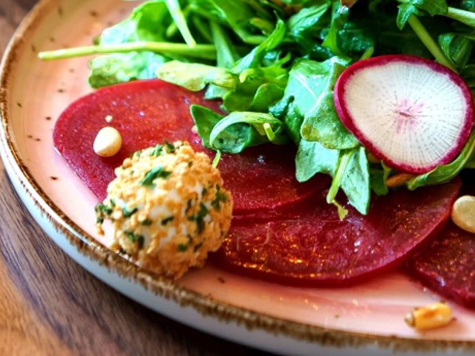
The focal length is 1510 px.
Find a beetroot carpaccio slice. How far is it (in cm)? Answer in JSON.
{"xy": [174, 122], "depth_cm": 40.4}
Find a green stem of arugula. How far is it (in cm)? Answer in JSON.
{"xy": [133, 46], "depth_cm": 42.3}
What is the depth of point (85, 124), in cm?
40.2
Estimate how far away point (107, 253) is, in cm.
35.8
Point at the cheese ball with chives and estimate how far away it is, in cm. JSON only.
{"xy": [166, 208], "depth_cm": 35.2}
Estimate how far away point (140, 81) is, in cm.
41.5
